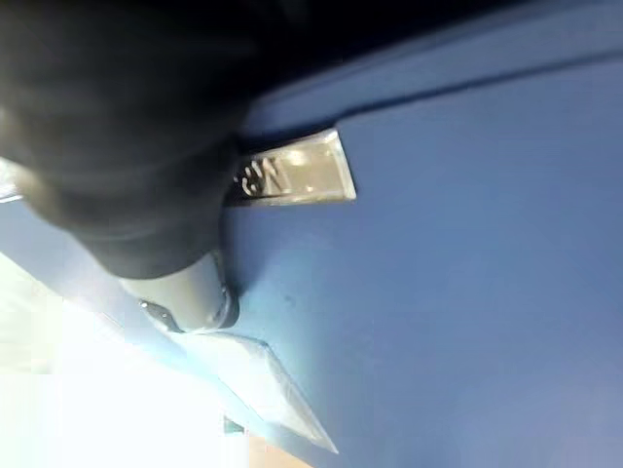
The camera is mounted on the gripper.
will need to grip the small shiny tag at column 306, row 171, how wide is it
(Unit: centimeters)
1.3 cm
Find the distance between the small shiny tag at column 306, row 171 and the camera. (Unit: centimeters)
6.0 cm
